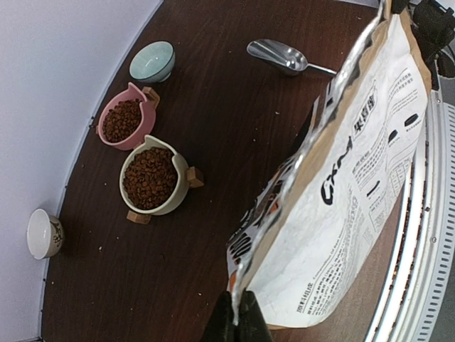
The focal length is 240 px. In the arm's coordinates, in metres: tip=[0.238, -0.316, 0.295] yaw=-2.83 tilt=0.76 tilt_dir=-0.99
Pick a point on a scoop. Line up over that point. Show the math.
Scoop: pixel (286, 58)
Where the gripper would land: (236, 303)
Error right in the image ≈ 0.038 m
Error up in the image ≈ 0.351 m
Image right, in the arm's axes = (cos(yaw), sin(yaw)) = (cos(-2.83), sin(-2.83)) = (-0.952, -0.307)
Image up, in the arm's axes = (-sin(yaw), cos(yaw)) = (0.307, -0.952)
Move = error right · image right + error up · image up = 0.038 · (-0.952, -0.307) + 0.351 · (0.307, -0.952) = (0.072, -0.346) m
New position = tip + move = (0.238, -0.316) + (0.072, -0.346) = (0.310, -0.662) m
Distance to move = √(0.072² + (-0.346)²) = 0.353 m
Lined up to begin with (within 0.02 m)? 0.353 ≥ 0.02, so no
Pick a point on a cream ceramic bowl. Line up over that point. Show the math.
Cream ceramic bowl: pixel (179, 162)
Where the gripper would land: (236, 303)
Error right in the image ≈ -0.146 m
Error up in the image ≈ 0.157 m
Image right, in the arm's axes = (cos(yaw), sin(yaw)) = (cos(-2.83), sin(-2.83)) = (-0.952, -0.307)
Image up, in the arm's axes = (-sin(yaw), cos(yaw)) = (0.307, -0.952)
Move = error right · image right + error up · image up = -0.146 · (-0.952, -0.307) + 0.157 · (0.307, -0.952) = (0.187, -0.105) m
New position = tip + move = (0.238, -0.316) + (0.187, -0.105) = (0.425, -0.421) m
Distance to move = √(0.187² + (-0.105)²) = 0.214 m
Lined up to begin with (within 0.02 m)? 0.214 ≥ 0.02, so no
